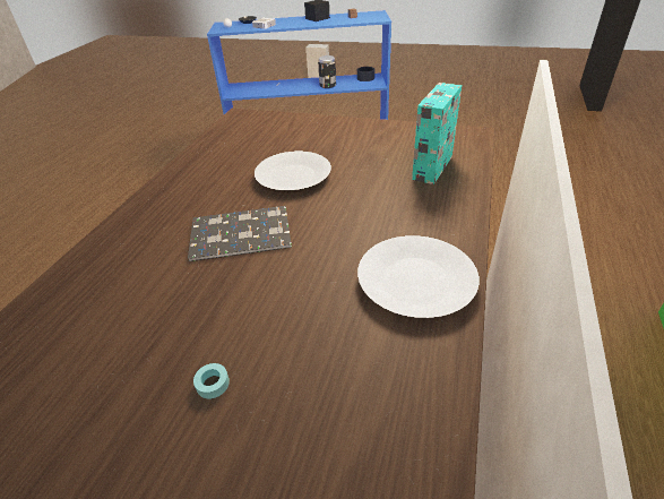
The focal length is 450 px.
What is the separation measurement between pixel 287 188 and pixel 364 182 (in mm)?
208

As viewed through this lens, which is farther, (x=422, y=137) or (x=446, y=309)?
(x=422, y=137)

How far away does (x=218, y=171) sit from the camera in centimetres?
128.7

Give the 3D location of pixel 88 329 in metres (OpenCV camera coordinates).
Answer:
(-0.465, 0.154, 0.844)

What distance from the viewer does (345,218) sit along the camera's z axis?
108.0 centimetres

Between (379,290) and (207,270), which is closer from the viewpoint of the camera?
(379,290)

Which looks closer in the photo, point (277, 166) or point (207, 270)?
point (207, 270)

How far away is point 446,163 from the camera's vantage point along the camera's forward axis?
4.067ft

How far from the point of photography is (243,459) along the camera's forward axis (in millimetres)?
643

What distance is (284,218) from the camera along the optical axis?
107.6 centimetres

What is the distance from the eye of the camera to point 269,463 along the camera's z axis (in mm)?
638

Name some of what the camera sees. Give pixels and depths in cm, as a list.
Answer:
- plate (292,170): 126.4 cm
- box (436,131): 108.6 cm

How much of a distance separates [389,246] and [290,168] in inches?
17.88

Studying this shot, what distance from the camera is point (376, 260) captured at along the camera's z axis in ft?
3.079

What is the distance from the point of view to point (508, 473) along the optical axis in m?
0.825

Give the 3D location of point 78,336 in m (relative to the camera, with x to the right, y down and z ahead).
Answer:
(-0.478, 0.164, 0.832)

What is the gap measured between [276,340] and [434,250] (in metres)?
0.388

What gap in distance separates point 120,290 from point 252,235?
0.994 ft
